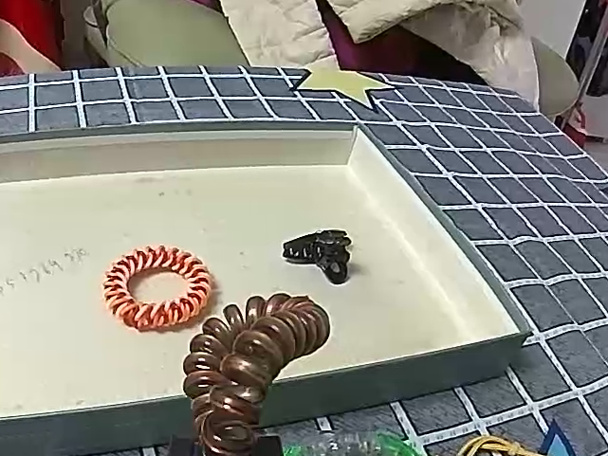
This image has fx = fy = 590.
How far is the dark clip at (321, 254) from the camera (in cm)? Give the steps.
Actual size ≈ 3.7 cm
Opposite edges: (282, 250), (348, 258)
Size in pixels = √((348 − 282)² + (258 − 250)²) = 66 px
Depth = focal length × actual size ÷ size in pixels = 590 × 3.7 ÷ 66 = 33.1 cm
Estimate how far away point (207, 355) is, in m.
0.14
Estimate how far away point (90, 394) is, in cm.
24.7
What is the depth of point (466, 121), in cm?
53.1
